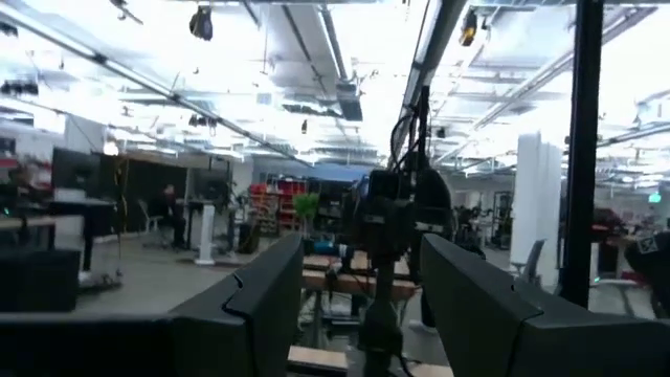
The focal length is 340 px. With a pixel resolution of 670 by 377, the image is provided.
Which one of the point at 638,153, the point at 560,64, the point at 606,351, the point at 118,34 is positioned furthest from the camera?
the point at 638,153

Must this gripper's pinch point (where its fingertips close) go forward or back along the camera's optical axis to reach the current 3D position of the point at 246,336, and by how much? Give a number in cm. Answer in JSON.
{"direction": "back", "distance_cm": 5.1}

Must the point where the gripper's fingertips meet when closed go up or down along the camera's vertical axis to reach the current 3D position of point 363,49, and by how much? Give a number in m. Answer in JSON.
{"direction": "up", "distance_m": 1.574}

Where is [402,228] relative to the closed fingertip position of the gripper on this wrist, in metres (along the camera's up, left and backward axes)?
(-0.033, -0.081, -0.363)

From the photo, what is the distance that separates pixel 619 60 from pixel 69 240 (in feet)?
19.224

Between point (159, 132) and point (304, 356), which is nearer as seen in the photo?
point (304, 356)

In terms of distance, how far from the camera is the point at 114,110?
4893 millimetres

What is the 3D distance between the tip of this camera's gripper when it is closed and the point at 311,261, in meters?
1.940

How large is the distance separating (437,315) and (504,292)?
29 millimetres

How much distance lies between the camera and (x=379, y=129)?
17.020ft

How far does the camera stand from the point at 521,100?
4.319 meters

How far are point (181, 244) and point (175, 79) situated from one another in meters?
2.517

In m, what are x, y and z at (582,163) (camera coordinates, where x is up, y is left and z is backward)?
(0.051, -0.456, -0.624)

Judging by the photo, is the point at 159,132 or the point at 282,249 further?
the point at 159,132

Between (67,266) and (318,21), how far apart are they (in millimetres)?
3268

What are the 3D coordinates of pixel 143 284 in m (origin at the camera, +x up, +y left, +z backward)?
(-1.077, 2.245, -3.904)

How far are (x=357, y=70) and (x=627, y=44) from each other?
2660 mm

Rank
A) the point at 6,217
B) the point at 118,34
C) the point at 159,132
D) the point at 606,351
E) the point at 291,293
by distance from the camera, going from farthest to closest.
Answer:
the point at 159,132 > the point at 118,34 > the point at 6,217 > the point at 291,293 > the point at 606,351

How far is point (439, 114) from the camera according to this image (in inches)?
192.16

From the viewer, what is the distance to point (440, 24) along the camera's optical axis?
7.885ft

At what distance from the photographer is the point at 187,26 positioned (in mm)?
3314

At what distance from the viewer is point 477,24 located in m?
3.366

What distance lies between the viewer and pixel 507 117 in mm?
4744

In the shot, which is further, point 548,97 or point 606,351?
point 548,97

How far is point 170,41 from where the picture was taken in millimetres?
3597

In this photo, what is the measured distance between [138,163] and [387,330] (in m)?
5.572

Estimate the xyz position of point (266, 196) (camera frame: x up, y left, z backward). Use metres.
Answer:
(-0.075, 1.110, -5.313)
